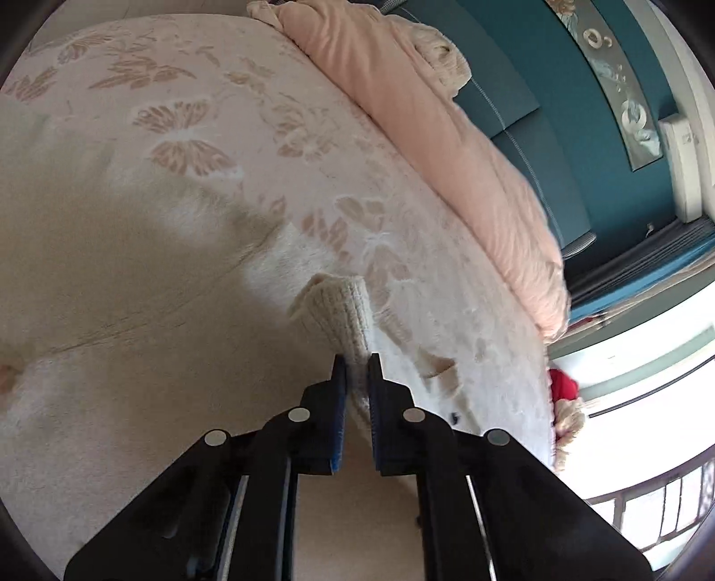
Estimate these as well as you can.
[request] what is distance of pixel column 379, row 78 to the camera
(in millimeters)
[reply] It's roughly 475 millimeters from the lens.
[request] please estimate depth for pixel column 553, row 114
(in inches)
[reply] It's 39.7 inches away.
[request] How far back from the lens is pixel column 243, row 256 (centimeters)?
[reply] The camera is 20.3 centimeters from pixel column 243, row 256.
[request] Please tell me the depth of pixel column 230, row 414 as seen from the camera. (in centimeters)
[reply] I'd estimate 15.1 centimeters.
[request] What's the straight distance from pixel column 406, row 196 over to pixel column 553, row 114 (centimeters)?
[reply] 140.5 centimeters or so.
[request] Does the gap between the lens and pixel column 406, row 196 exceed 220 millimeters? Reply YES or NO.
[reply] YES
